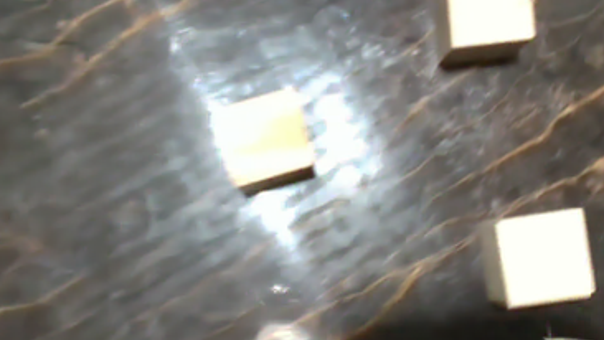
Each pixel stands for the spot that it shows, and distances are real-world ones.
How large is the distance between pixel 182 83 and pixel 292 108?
55 mm

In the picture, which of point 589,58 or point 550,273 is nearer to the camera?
point 550,273

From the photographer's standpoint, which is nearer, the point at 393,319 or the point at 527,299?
the point at 527,299

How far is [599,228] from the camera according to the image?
291 millimetres

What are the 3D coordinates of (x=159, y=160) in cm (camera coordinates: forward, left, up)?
(29.5, 5.6, 0.4)

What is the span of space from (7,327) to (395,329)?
0.150m

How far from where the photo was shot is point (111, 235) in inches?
11.53

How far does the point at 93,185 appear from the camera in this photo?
29.5 cm

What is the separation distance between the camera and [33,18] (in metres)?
0.301

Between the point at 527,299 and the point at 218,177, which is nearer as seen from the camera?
the point at 527,299

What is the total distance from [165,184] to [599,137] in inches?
6.77

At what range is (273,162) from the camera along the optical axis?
26.6cm

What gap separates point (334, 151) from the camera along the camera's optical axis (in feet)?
0.969

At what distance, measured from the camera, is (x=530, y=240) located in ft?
0.857

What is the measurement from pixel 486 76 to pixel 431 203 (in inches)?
2.17

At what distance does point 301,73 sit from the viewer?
298 mm

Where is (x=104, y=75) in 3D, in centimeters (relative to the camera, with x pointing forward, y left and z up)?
(29.9, 7.8, 3.7)

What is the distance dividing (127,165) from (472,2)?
0.475 feet

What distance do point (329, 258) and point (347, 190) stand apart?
2.8 centimetres

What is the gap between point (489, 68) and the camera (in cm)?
29.7

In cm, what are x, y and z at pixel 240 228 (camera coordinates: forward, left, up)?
(29.3, 2.4, -2.3)
